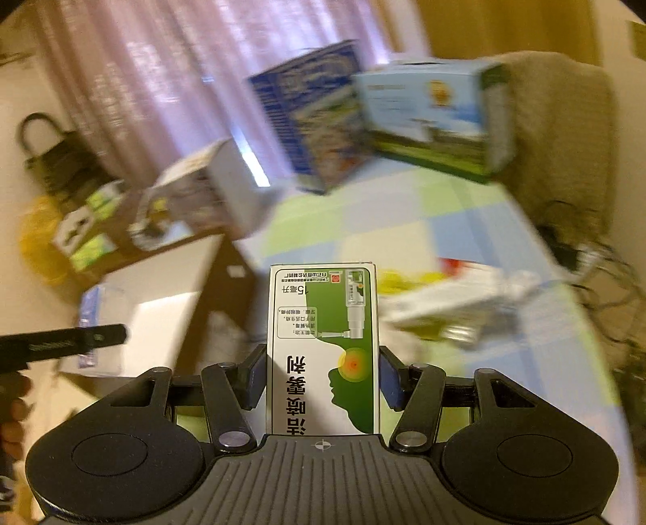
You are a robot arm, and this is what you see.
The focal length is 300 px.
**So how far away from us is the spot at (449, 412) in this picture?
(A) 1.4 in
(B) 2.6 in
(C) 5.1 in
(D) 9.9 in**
D

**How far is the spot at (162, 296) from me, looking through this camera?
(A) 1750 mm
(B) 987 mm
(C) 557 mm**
C

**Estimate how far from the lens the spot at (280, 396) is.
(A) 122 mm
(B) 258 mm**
A

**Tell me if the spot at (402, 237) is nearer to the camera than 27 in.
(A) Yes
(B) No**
A

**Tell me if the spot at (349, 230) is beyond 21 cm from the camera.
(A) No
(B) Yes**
B

